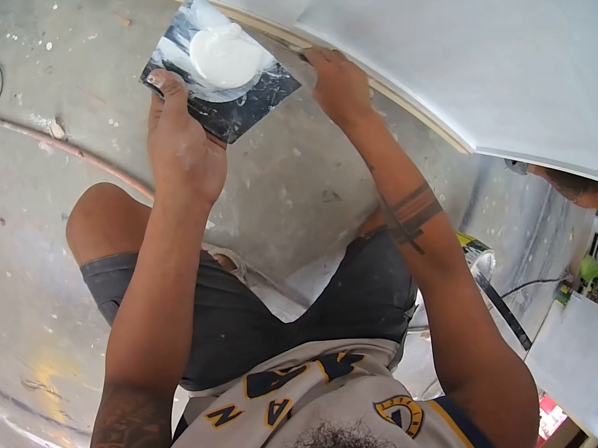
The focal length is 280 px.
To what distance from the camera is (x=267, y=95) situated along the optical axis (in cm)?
26.5

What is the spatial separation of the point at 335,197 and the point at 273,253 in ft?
0.655

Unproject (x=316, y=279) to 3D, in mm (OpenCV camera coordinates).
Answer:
(46, 144, 715)

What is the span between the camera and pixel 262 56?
9.45 inches

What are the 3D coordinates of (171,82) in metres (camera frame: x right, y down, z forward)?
(-0.109, -0.125, 0.203)

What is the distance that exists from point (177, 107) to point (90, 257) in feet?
0.680

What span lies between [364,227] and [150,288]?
0.510 meters

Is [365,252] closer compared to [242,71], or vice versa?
[242,71]

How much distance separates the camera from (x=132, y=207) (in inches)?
11.27

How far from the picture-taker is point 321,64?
36.1 centimetres

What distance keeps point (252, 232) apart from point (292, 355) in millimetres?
307

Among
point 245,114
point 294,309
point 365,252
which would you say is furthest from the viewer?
point 294,309

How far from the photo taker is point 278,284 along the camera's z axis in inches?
26.65

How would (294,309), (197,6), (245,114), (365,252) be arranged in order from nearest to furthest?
(197,6) < (245,114) < (365,252) < (294,309)

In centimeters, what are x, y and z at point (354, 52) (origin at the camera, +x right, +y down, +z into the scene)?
(11.5, -31.6, 44.6)

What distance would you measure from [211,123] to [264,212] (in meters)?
0.364

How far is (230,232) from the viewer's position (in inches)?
23.57

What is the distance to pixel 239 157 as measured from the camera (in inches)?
21.60

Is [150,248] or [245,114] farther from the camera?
[245,114]

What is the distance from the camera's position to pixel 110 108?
44.0cm

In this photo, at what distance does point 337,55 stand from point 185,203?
0.322 m

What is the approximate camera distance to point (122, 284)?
0.904 feet
